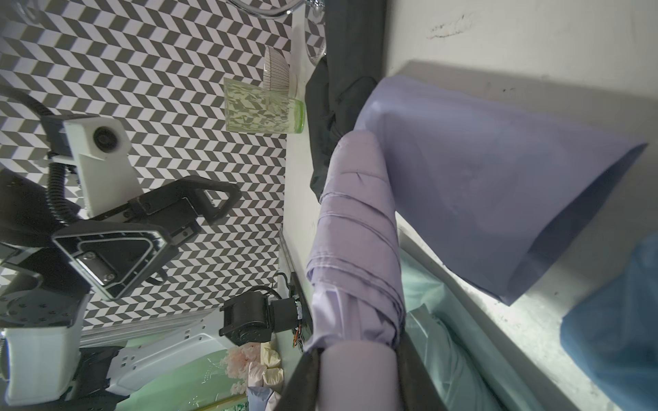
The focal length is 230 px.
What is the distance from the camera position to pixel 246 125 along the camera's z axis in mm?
435

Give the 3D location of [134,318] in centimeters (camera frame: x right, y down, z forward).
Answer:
(-59.6, 28.4, 66.0)

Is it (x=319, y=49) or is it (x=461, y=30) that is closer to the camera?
(x=461, y=30)

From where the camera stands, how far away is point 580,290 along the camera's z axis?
3.80 inches

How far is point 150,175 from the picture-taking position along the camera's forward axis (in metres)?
0.532

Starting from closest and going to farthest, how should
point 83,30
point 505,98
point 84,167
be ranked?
point 505,98 < point 84,167 < point 83,30

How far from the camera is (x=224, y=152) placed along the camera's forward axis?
1.910ft

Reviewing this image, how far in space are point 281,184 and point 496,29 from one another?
0.603 m

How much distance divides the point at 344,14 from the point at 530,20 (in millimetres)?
142

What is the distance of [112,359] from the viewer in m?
0.394

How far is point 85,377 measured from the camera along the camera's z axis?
364mm

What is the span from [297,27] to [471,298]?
1.800 ft

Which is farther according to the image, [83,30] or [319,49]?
[83,30]

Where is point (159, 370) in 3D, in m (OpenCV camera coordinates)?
(-0.325, 0.261, 0.408)

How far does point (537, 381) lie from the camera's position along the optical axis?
0.359 feet

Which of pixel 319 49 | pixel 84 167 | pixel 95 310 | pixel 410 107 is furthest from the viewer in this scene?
pixel 95 310

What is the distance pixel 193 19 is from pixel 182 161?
27.8 cm

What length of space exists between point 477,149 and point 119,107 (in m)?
0.654

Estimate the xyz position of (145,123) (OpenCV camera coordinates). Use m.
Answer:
(-0.422, -0.181, 0.494)

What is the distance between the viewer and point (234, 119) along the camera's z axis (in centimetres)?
42.5

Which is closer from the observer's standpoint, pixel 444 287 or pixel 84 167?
pixel 444 287

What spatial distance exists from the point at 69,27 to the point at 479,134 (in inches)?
26.47

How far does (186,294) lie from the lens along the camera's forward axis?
699 millimetres
